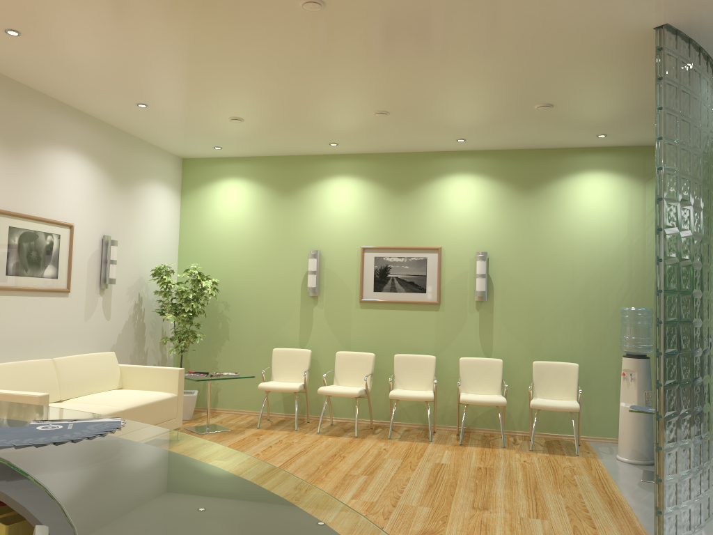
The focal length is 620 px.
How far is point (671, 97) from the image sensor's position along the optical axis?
4.09 m

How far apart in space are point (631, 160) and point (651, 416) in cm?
287

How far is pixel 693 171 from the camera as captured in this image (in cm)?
427

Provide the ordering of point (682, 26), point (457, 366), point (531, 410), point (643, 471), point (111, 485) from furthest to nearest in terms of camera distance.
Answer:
point (457, 366), point (531, 410), point (643, 471), point (682, 26), point (111, 485)

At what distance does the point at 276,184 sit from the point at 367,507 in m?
4.67

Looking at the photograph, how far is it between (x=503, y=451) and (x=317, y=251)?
128 inches

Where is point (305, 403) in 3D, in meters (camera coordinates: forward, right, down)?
(7.73, -0.64, 1.70)

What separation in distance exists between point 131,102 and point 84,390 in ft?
9.19

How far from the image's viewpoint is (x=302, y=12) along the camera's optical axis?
4038mm

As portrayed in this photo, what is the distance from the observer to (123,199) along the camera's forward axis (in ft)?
23.2

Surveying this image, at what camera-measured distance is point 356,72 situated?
16.6 feet

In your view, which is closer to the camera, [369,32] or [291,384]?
[369,32]

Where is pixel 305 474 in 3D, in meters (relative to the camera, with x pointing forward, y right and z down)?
(5.24, -0.43, 1.76)

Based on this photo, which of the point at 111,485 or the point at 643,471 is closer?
the point at 111,485

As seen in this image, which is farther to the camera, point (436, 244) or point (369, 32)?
point (436, 244)

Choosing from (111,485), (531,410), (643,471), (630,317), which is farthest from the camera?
(531,410)

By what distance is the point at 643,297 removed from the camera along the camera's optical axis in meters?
6.91

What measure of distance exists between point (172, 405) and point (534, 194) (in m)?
4.65

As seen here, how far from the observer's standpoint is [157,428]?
152cm

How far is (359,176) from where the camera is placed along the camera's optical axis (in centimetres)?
776

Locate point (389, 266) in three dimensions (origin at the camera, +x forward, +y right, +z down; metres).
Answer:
(7.59, 0.41, -0.01)

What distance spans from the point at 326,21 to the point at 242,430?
460 centimetres

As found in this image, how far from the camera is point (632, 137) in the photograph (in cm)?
670
